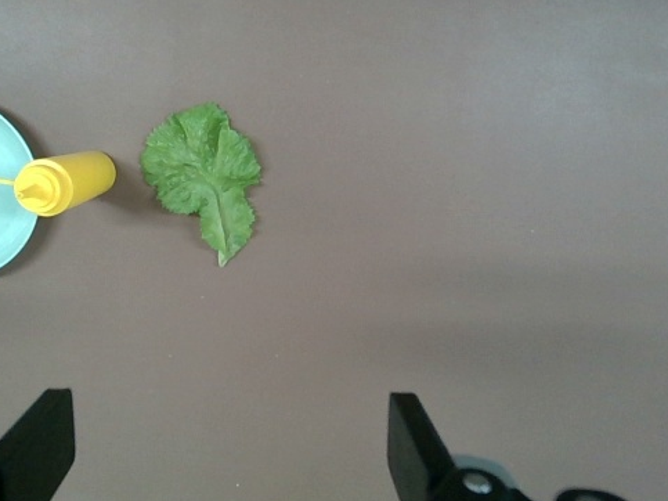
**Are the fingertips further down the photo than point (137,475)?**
No.

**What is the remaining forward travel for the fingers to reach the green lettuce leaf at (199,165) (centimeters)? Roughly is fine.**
41 cm ahead.

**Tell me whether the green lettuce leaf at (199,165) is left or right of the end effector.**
Left.

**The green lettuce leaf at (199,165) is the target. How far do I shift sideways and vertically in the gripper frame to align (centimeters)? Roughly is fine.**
It's 6 cm left and 6 cm up in the gripper's frame.

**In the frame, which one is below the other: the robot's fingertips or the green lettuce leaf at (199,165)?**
In the frame, the robot's fingertips are below the green lettuce leaf at (199,165).

